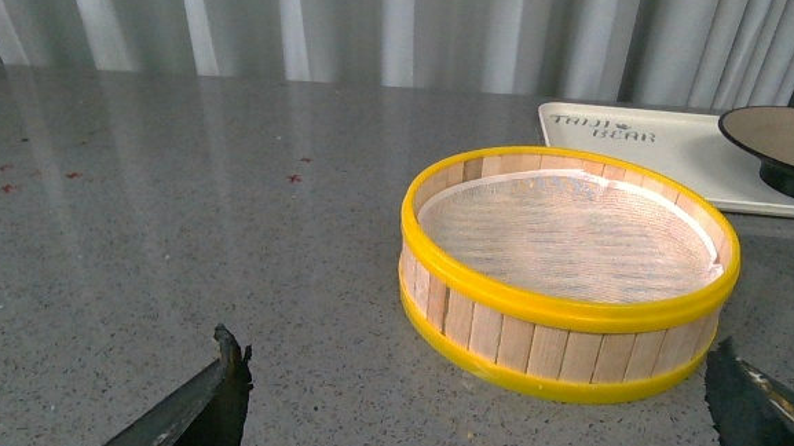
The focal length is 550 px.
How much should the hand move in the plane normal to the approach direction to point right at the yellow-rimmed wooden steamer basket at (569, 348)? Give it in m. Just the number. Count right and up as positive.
0.067, -0.114
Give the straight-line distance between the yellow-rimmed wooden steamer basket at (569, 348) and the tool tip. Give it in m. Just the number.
0.196
